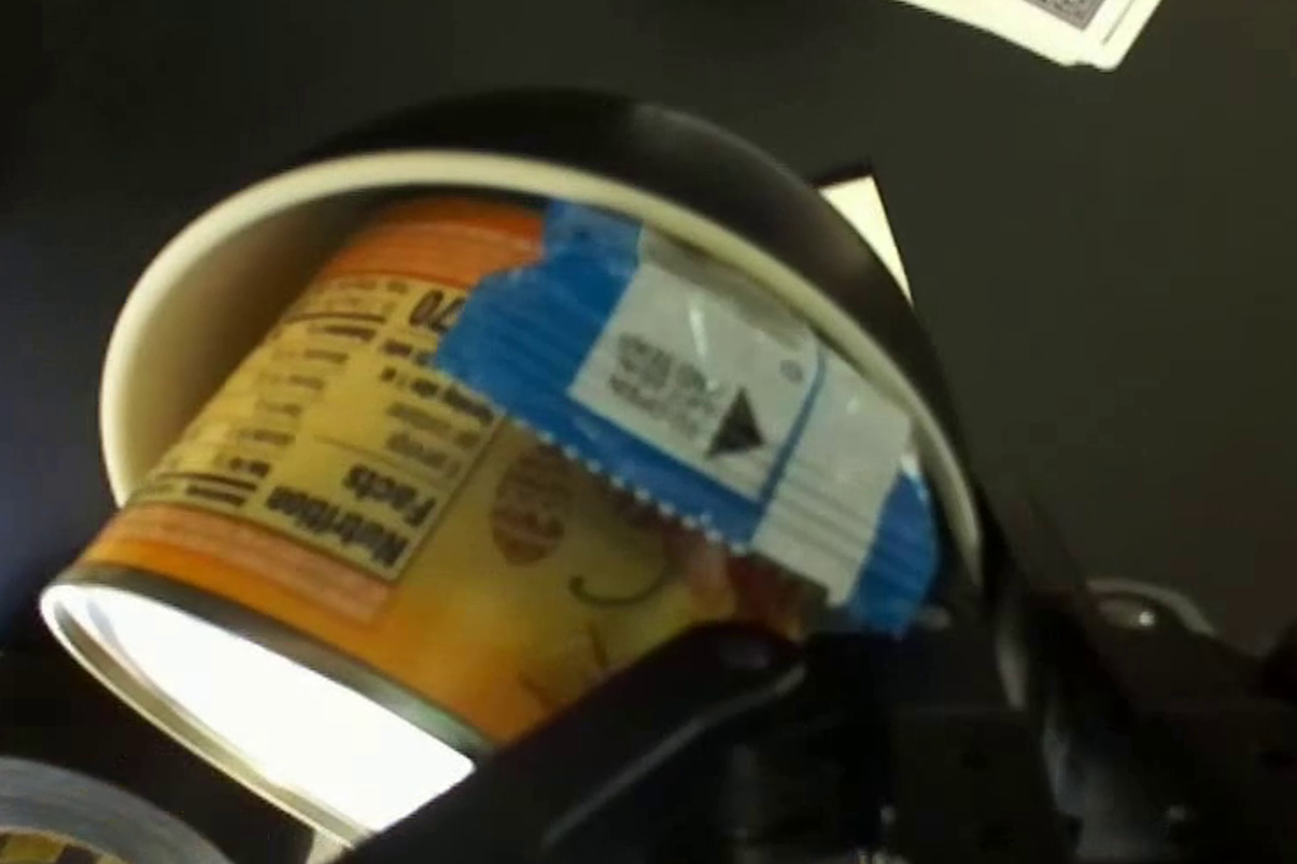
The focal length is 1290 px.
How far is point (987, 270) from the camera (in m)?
0.338
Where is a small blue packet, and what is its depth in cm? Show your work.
Pixel: (621, 342)
Endpoints: (502, 274), (937, 533)
Size in the image = √((937 - 502)² + (533 - 274)²) = 506 px
Physical size ≈ 5.4 cm
Depth = focal length × physical size / size in the image = 1290 × 5.4 / 506 = 13.8 cm
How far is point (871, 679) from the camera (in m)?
0.120
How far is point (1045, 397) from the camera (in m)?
0.360
